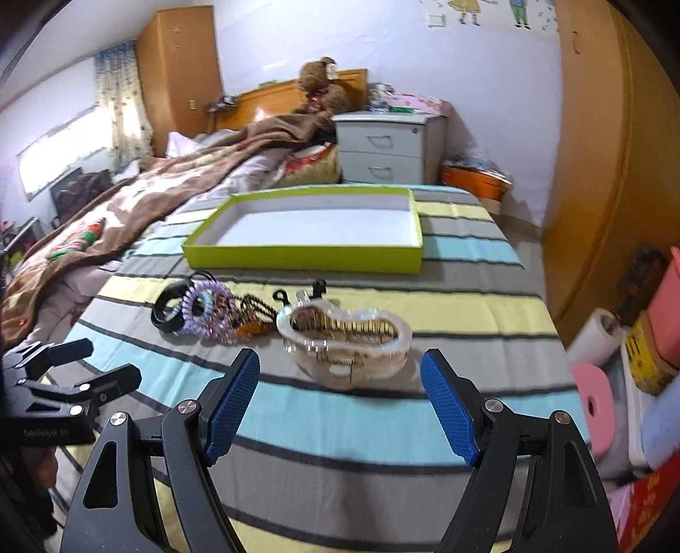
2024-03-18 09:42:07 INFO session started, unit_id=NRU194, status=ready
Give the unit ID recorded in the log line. NRU194
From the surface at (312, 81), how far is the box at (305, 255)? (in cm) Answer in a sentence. The 3D distance between the surface at (312, 81) and the box at (305, 255) comes to 123.9 centimeters.
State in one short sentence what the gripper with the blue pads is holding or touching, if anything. The gripper is open and holding nothing.
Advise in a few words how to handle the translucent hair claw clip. Grip it gently to avoid cracking it.
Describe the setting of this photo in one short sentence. It is a bedroom with a bed, wooden cabinets and a table in the foreground.
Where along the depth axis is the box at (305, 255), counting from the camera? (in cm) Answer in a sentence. The camera sees the box at (305, 255) at a depth of 25.8 centimeters.
